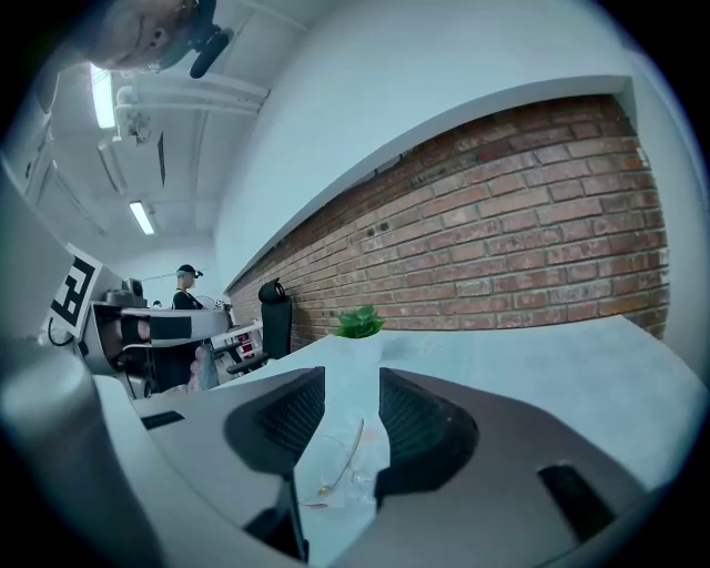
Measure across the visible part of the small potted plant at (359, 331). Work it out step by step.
Physical size ≈ 15.2 cm
Edge pixels: (357, 358), (361, 308)
Apparent size = √((361 - 357)² + (358 - 308)²) = 50 px
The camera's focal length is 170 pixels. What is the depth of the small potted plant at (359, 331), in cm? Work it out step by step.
Distance from the camera = focal length · physical size / apparent size = 170 · 15.2 / 50 = 51.7 cm
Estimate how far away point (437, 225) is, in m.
0.523
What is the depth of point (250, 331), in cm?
154.1
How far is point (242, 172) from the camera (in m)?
1.373
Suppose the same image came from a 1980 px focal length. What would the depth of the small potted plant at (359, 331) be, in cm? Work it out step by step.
Distance from the camera = focal length · physical size / apparent size = 1980 · 15.2 / 50 = 601.9 cm
